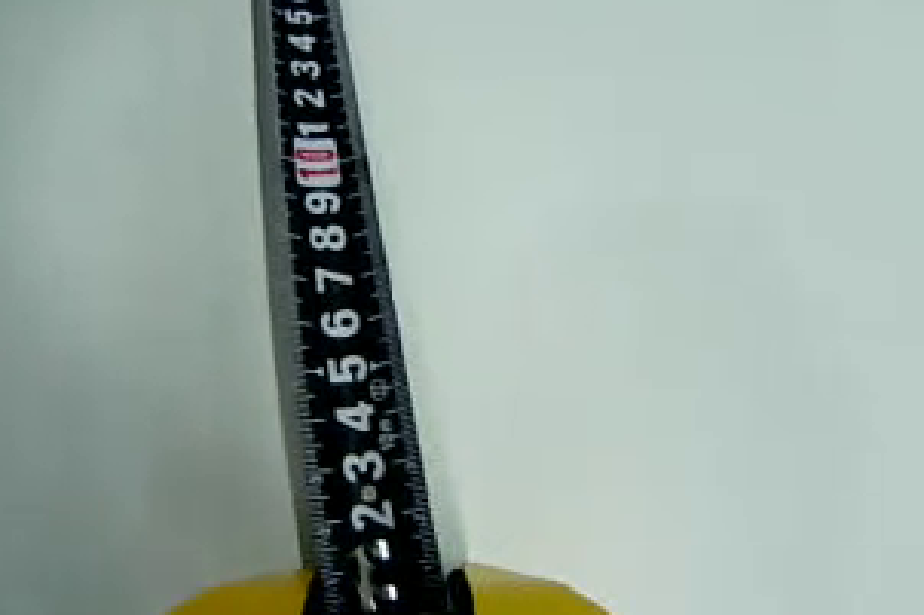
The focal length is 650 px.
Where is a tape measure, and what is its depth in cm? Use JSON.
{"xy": [353, 432], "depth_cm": 12.5}
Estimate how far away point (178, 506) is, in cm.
13.2
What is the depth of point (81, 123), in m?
0.170
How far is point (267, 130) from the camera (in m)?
0.161
